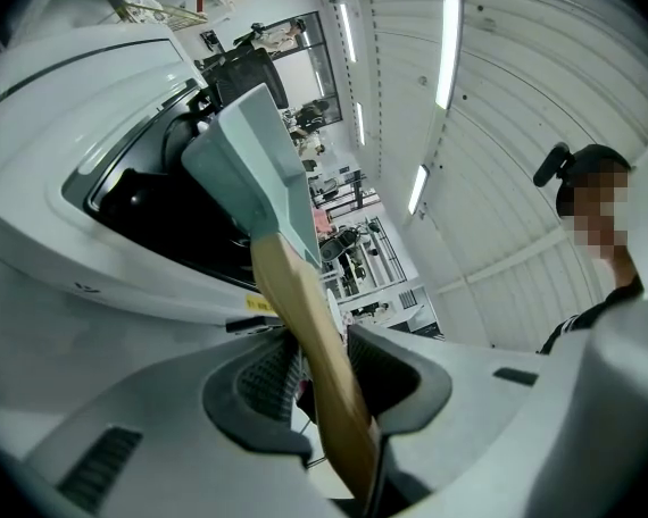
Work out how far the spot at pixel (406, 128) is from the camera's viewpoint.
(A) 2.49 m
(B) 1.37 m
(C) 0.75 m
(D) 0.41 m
A
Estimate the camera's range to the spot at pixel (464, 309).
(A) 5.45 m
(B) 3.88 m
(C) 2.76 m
C
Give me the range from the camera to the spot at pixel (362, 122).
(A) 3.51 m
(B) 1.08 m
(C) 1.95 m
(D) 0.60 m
A
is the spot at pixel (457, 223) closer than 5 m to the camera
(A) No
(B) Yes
B
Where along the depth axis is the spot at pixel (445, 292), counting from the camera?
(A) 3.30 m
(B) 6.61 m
A
